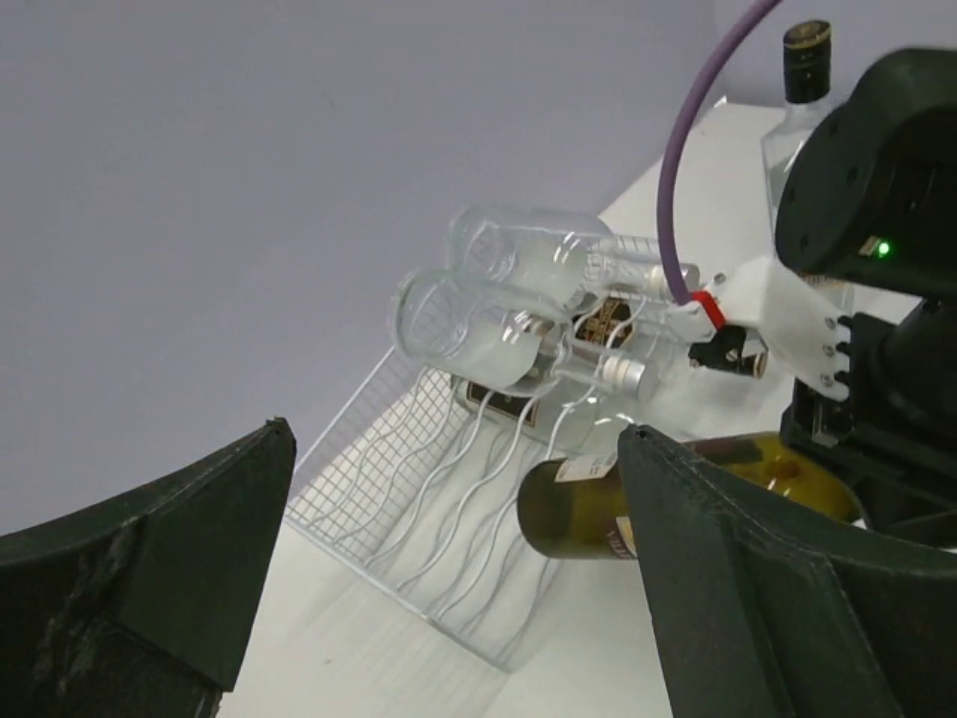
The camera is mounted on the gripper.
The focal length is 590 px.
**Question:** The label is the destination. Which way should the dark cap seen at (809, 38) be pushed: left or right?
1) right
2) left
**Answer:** 2

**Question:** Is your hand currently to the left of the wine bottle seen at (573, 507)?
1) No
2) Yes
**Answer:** 2

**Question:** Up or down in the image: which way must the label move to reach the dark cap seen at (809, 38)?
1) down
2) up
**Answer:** 2

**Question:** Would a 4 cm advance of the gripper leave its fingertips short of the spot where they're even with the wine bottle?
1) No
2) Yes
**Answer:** 2

